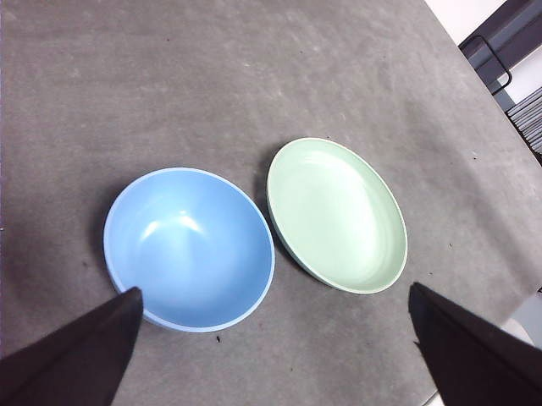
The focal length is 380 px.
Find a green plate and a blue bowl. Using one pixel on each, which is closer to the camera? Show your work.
Green plate: pixel (337, 219), depth ≈ 46.4 cm
Blue bowl: pixel (187, 238), depth ≈ 35.2 cm
Depths: 35.2 < 46.4
Answer: blue bowl
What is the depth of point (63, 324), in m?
0.275
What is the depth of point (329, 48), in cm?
65.4
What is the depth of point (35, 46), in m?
0.369
